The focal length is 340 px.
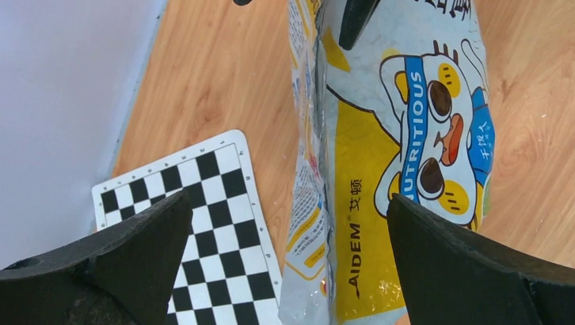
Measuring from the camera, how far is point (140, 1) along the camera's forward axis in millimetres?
536

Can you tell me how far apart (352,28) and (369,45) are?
0.156 ft

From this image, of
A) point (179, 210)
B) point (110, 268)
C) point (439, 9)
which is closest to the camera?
point (110, 268)

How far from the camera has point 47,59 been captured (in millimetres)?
465

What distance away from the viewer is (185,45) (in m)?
0.533

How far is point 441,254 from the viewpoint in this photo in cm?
9.7

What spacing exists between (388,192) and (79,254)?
0.479 feet

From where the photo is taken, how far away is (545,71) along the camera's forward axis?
33.7 centimetres

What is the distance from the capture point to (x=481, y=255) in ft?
0.274

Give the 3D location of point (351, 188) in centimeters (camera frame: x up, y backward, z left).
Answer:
(-1.3, -16.7, -3.1)

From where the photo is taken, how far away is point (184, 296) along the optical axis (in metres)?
0.536

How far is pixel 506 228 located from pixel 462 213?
194 millimetres

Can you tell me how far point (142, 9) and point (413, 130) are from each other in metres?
0.520

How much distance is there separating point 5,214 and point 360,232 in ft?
1.872

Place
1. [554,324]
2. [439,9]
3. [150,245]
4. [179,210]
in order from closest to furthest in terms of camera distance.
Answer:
[554,324] < [150,245] < [179,210] < [439,9]

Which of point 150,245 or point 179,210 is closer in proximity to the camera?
point 150,245

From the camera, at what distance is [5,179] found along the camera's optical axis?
0.488 m

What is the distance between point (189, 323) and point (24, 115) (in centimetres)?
38.6

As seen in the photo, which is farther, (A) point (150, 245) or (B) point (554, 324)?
(A) point (150, 245)

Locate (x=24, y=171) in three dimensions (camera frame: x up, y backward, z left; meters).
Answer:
(-0.014, -0.505, 0.389)

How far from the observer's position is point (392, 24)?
187 millimetres

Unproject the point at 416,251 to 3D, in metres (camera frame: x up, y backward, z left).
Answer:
(-0.030, -0.115, -0.044)
